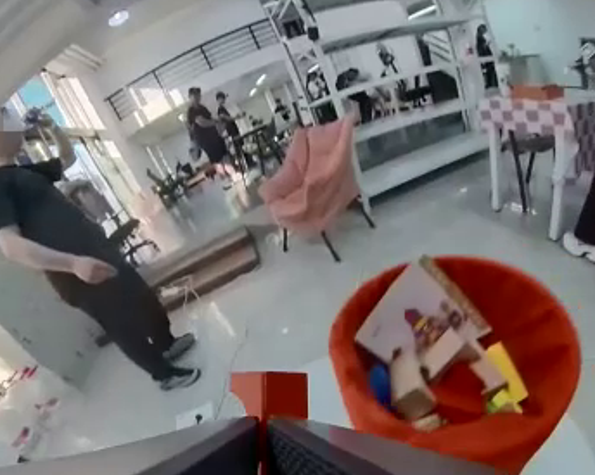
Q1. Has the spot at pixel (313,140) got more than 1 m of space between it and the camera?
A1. yes

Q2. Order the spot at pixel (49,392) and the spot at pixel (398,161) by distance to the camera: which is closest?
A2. the spot at pixel (49,392)

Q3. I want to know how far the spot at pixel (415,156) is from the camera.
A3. 2.60 m

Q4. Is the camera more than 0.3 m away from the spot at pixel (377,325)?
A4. no

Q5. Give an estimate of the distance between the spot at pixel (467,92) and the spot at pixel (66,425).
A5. 4.86 m

